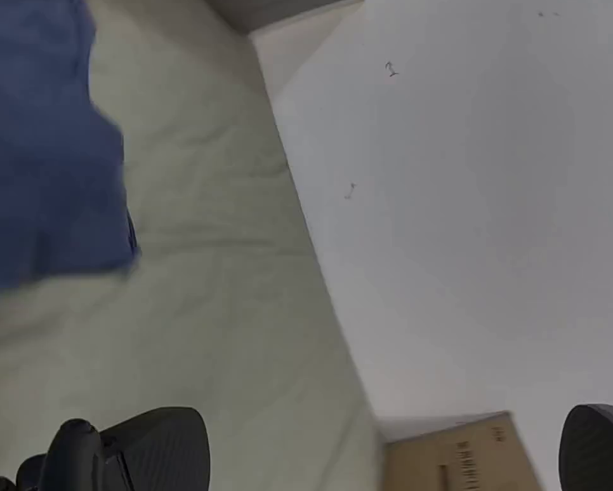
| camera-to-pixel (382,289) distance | 111.8 centimetres |
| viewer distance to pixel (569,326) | 96.5 centimetres |
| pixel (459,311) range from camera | 106.4 centimetres |
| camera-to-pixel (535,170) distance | 92.3 centimetres |
